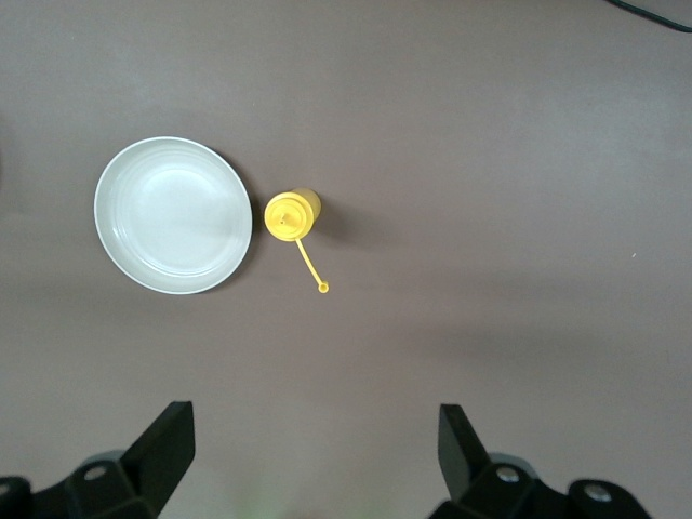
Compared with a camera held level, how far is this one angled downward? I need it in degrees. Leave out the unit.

77

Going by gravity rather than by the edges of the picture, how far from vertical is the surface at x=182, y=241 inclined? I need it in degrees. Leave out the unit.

89

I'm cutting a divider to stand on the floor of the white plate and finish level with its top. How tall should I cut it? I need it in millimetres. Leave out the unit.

20

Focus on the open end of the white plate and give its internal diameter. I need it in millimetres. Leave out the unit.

187

